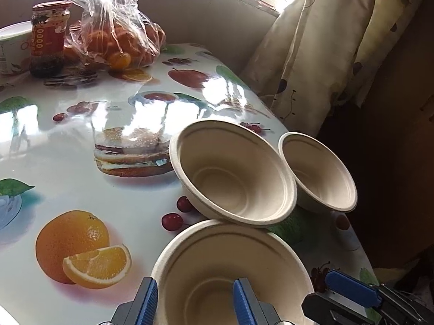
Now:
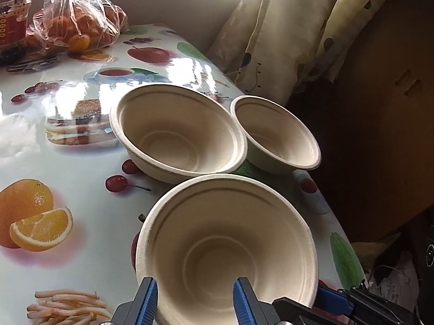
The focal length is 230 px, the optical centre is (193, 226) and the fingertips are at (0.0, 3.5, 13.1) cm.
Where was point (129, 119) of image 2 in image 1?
[186, 154]
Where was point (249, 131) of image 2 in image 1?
[293, 169]
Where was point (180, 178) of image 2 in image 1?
[230, 220]
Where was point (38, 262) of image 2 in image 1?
[95, 299]
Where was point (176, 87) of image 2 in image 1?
[231, 124]
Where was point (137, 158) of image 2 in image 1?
[193, 197]
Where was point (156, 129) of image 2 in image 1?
[209, 165]
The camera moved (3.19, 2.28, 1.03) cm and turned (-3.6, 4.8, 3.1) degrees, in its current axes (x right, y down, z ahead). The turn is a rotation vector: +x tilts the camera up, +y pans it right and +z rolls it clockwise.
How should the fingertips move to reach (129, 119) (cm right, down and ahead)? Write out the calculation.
Same point in image 1: (186, 154)
Lens distortion: too large to triangulate
Depth by eye ≈ 19.8 cm
Right of the camera ≈ -6.1 cm
Down from the camera ≈ -10.3 cm
From the fingertips = (right, down, depth) - fingertips = (-6.1, -10.3, 19.8) - (0.0, 3.5, 13.1) = (-6.1, -13.8, 6.7) cm
Would closing now pinch that exact spot? no
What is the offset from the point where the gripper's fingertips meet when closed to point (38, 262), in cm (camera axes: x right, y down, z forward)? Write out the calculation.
Same point in image 1: (95, 299)
Lens distortion: too large to triangulate
Depth by eye ≈ 14.1 cm
Right of the camera ≈ -11.4 cm
Down from the camera ≈ 2.6 cm
From the fingertips = (right, down, depth) - fingertips = (-11.4, 2.6, 14.1) - (0.0, 3.5, 13.1) = (-11.4, -0.9, 1.0) cm
Would closing now pinch that exact spot? no
